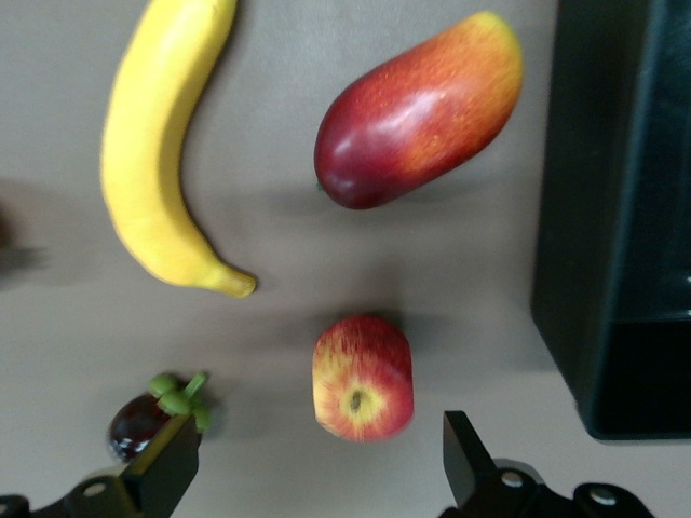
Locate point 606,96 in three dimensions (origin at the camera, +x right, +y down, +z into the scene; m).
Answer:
(0.110, -0.071, 0.177)

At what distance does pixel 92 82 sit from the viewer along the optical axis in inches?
9.70

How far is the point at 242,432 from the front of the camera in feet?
1.102

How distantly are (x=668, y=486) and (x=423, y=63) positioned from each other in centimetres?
38.6

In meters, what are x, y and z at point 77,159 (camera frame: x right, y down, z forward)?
(-0.172, -0.066, 0.263)

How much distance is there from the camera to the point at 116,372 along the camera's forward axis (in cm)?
32.0

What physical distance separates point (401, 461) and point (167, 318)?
0.216 metres

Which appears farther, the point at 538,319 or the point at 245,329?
the point at 245,329

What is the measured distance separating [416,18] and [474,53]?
0.190 ft

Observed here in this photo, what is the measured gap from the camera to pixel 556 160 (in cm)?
23.5

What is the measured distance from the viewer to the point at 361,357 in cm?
24.1

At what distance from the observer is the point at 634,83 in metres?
0.157

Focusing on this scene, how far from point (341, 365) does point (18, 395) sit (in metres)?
0.279

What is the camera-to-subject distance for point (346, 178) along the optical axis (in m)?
0.212

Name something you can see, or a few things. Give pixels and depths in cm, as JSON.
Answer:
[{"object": "green cap", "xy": [175, 403], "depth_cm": 28.9}, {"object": "banana", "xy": [162, 162], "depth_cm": 23.5}, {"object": "apple", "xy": [363, 378], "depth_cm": 24.1}, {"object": "box wall", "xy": [615, 216], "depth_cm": 17.3}]

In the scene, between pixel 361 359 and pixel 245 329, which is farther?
pixel 245 329

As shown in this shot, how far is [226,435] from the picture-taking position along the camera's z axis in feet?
1.108

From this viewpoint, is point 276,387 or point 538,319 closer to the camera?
point 538,319
